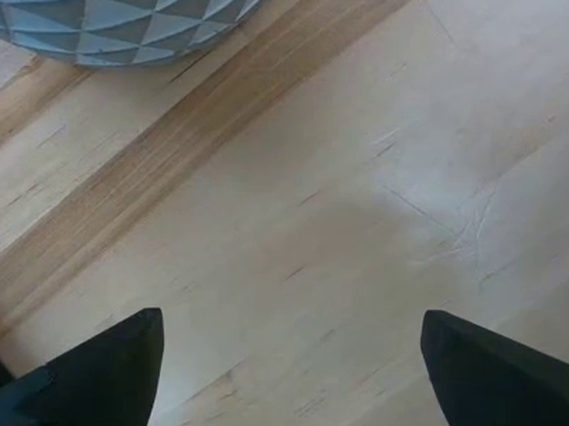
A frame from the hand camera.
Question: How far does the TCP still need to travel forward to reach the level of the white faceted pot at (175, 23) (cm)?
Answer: ~3.3 centimeters

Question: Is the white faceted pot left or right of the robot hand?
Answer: left

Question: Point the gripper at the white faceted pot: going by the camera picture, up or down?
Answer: up

